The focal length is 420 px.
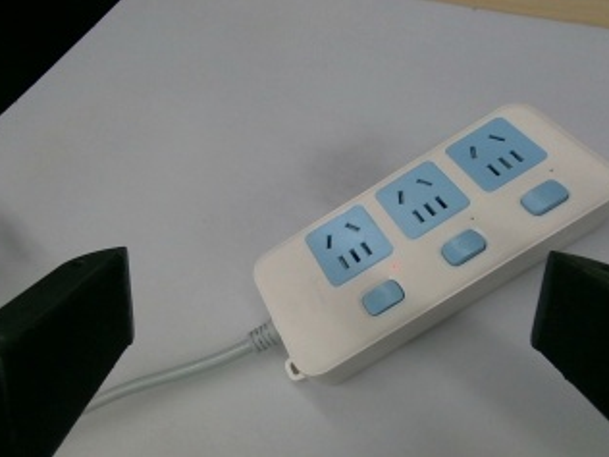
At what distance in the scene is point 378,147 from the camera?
10.36 inches

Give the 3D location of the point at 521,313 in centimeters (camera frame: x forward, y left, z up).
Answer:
(19.4, -9.9, -3.9)

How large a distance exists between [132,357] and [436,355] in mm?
175

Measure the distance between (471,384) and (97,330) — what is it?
0.164 m

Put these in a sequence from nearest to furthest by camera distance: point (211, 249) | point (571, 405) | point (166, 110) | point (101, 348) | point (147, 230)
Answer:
point (101, 348) → point (571, 405) → point (211, 249) → point (147, 230) → point (166, 110)

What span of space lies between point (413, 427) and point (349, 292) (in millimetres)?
65

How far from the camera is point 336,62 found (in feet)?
1.027

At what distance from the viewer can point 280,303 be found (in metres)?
0.201

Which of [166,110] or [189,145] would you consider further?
[166,110]

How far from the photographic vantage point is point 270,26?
1.192ft

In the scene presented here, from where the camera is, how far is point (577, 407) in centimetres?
17.0

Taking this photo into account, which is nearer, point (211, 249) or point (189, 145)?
point (211, 249)

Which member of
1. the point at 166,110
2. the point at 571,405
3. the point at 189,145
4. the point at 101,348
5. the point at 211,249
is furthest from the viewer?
the point at 166,110

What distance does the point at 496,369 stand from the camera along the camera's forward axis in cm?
18.6

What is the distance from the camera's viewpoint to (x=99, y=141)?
36.7cm

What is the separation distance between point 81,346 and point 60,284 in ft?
0.038

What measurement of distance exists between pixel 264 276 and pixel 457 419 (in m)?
0.108

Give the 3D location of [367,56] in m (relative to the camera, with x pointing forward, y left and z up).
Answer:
(0.305, -0.045, 0.124)

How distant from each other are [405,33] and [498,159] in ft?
0.490

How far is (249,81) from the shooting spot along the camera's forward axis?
337 millimetres

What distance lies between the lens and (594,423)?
16.6 centimetres

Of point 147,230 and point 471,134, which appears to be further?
point 147,230

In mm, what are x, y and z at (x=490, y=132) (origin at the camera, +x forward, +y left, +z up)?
(209, -91, 47)
